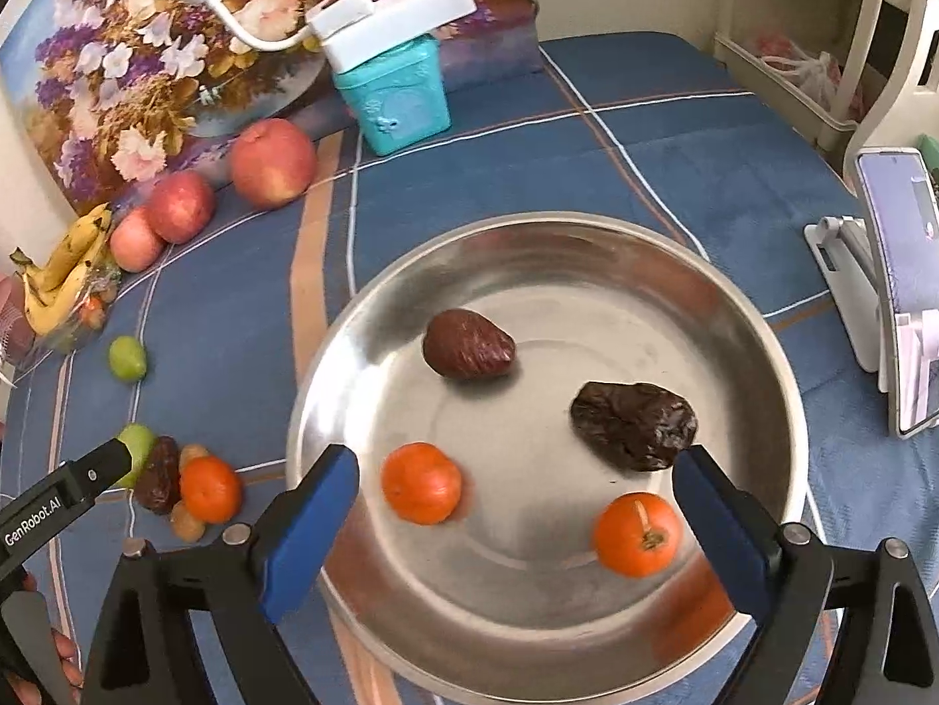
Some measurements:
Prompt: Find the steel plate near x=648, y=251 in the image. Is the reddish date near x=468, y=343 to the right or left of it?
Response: Left.

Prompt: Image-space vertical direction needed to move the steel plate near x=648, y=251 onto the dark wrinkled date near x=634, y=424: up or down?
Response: Down.

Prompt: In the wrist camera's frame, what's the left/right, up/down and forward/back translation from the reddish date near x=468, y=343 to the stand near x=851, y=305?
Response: 23.6 cm to the right / 2.3 cm up / 0.4 cm forward.

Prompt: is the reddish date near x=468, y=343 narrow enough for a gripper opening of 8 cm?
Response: Yes.

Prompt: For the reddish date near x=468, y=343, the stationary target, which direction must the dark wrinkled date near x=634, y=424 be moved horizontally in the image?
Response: Left.

